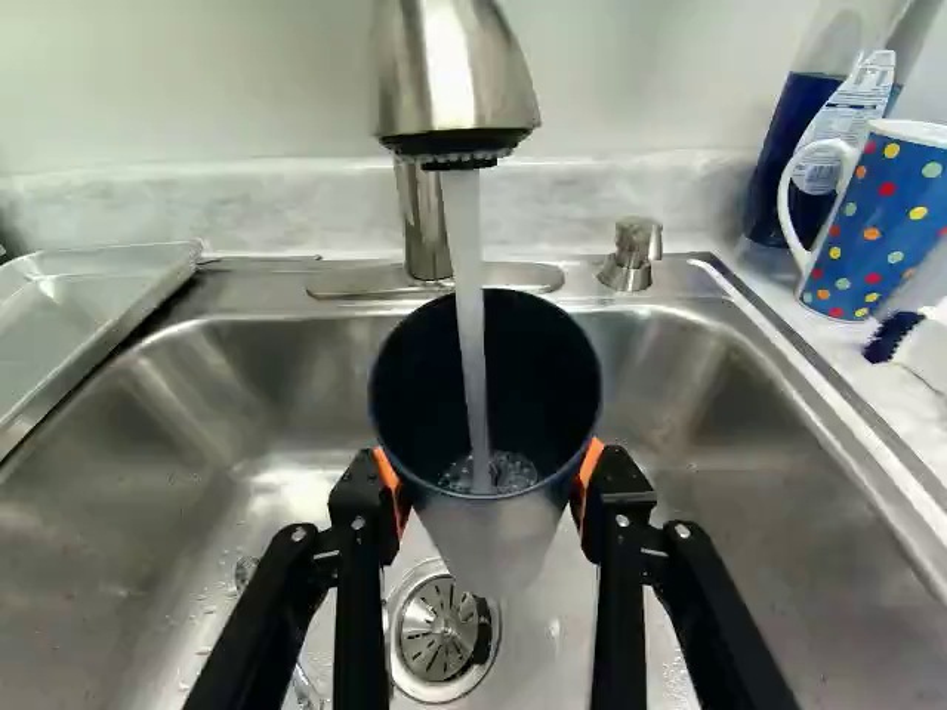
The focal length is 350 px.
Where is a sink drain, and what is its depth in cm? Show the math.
Position in the image: (440, 629)
Edges: (390, 599), (483, 679)
Size in the image = √((483 − 390)² + (679 − 599)²) = 123 px
Real size ≈ 10.9 cm
Distance = focal length × real size ÷ size in the image = 350 × 10.9 ÷ 123 = 31.0 cm
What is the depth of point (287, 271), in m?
0.362
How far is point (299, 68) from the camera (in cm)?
31.4
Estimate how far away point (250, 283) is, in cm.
34.8
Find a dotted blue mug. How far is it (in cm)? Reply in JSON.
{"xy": [884, 222], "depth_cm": 23.6}
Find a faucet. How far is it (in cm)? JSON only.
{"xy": [456, 76], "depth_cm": 9.0}
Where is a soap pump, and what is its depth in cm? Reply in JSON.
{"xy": [635, 252], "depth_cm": 31.6}
